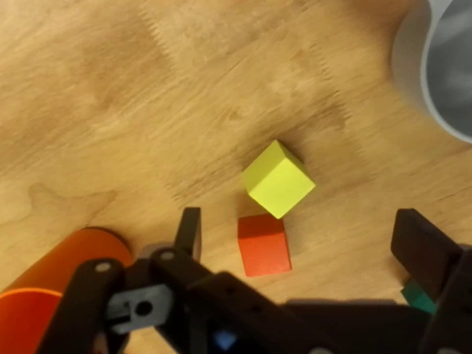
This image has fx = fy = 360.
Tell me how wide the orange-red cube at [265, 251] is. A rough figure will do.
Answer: 3 cm
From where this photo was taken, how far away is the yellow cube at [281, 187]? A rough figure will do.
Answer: 22 cm
